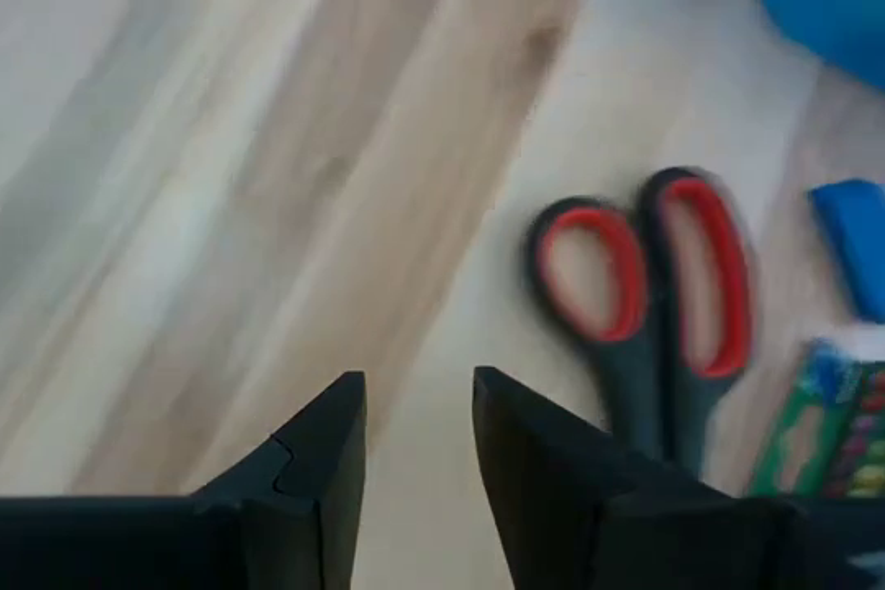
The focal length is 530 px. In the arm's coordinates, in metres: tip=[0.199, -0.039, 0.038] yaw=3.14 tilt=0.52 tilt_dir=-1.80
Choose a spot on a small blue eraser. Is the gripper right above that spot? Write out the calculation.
Small blue eraser: at (849, 204)
Where the gripper would land: (378, 390)
Gap right in the image ≈ 0.173 m
Gap up in the image ≈ 0.066 m
Image right, in the arm's axes = (cos(yaw), sin(yaw)) = (cos(3.14), sin(3.14)) = (-1.000, 0.002)
Image up, in the arm's axes = (-sin(yaw), cos(yaw)) = (-0.002, -1.000)
Move = gap right × image right + gap up × image up = 0.173 × (-1.000, 0.002) + 0.066 × (-0.002, -1.000) = (-0.173, -0.066) m
Goal = tip + move = (0.199, -0.039) + (-0.173, -0.066) = (0.026, -0.105) m
Length of the move = √((-0.173)² + (-0.066)²) = 0.185 m
Lined up (within 0.02 m)? 0.185 ≥ 0.02, so no
